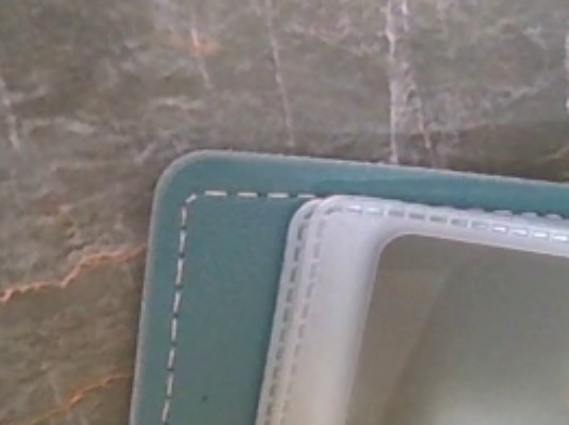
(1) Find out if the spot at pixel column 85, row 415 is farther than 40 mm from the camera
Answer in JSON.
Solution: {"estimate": true}
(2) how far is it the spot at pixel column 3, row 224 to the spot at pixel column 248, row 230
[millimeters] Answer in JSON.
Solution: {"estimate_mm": 23}
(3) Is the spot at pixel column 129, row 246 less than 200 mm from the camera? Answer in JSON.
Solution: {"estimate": true}
